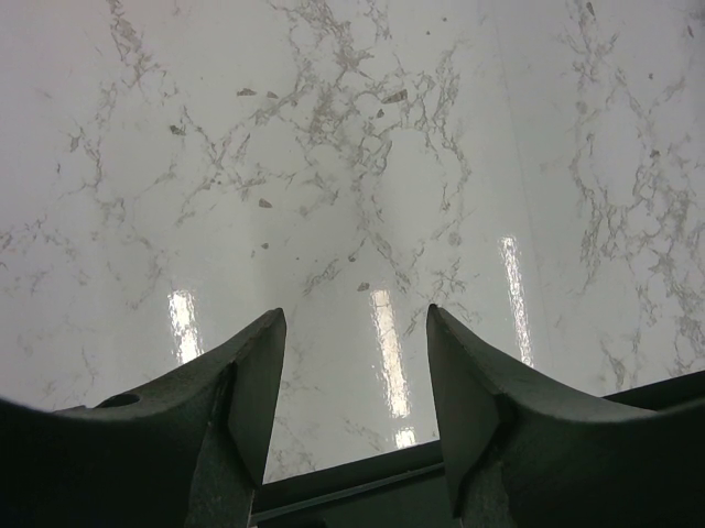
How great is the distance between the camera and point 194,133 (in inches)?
13.13

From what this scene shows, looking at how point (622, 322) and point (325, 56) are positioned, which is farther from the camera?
point (622, 322)

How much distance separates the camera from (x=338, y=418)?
34.7 cm

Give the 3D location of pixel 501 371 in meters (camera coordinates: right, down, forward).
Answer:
(0.030, 0.022, 0.090)

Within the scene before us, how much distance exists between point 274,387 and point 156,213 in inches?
9.62

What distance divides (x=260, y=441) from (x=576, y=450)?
8.5 centimetres

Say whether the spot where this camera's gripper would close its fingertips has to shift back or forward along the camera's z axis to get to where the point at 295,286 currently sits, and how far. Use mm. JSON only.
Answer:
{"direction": "forward", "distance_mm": 196}

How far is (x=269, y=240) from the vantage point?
34.2 centimetres

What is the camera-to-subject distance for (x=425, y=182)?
37.7 centimetres

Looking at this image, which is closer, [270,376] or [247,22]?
[270,376]

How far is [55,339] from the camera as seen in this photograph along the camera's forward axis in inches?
11.90

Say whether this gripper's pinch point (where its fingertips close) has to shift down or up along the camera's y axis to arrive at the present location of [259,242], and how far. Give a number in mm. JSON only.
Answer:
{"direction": "up", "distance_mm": 37}

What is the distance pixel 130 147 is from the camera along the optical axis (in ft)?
1.055

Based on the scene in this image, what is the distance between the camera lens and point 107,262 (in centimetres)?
31.3

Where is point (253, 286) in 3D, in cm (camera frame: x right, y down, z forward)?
(-8.2, 1.6, 33.7)

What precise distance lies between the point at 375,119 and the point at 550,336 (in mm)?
253

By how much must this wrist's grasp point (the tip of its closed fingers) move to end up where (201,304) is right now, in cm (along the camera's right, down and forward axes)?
(-11.8, 1.1, 17.8)

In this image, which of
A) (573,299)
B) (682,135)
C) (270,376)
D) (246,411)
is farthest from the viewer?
(682,135)

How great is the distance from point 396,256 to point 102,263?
22.5cm

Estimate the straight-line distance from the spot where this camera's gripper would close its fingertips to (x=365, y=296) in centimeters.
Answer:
20.9

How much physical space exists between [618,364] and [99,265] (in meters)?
0.462

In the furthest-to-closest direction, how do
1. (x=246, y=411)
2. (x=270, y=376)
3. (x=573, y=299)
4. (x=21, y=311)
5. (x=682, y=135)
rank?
(x=682, y=135)
(x=573, y=299)
(x=21, y=311)
(x=270, y=376)
(x=246, y=411)

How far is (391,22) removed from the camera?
37.9cm

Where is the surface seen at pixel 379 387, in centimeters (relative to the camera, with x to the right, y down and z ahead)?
(1.7, 10.1, 35.6)

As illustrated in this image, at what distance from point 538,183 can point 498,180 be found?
4.2 cm

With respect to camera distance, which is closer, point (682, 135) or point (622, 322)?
point (622, 322)

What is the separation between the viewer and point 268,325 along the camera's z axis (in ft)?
0.408
